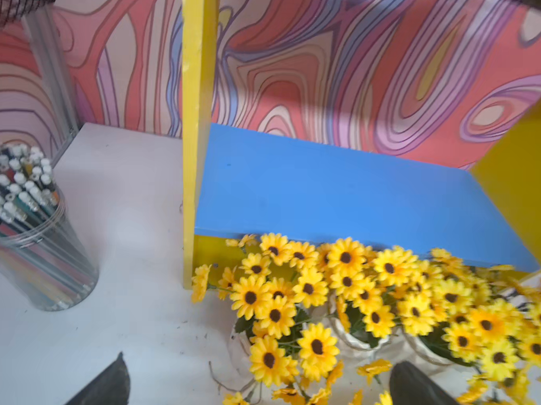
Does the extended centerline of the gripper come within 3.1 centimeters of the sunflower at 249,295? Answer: No.
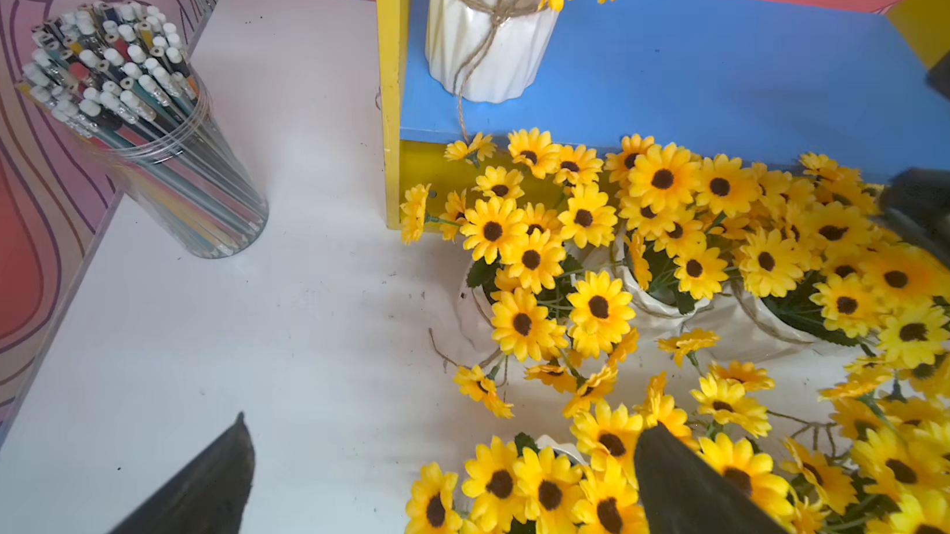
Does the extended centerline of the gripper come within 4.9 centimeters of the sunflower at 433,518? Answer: No.
